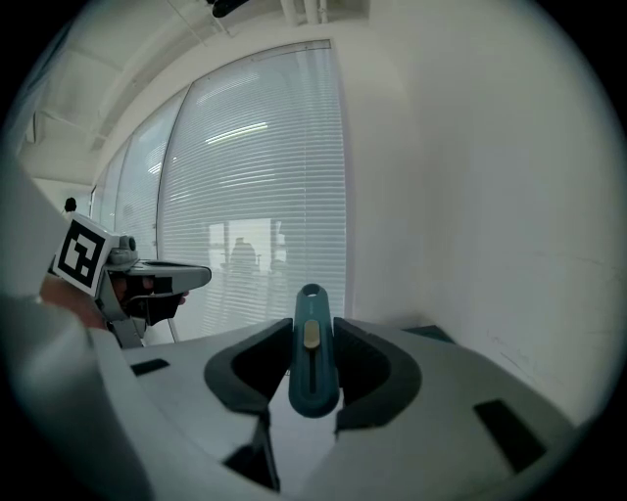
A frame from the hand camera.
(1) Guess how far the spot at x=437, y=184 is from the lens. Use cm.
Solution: 35.6 centimetres.
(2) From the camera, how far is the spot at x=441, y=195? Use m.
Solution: 0.346 metres.
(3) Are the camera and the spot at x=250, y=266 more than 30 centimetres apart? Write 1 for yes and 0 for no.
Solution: 1
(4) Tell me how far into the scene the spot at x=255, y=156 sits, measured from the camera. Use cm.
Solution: 53.3 centimetres.
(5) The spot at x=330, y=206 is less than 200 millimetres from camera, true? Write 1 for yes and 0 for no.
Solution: 0
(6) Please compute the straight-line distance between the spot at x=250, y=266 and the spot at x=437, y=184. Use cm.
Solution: 72.8 centimetres.
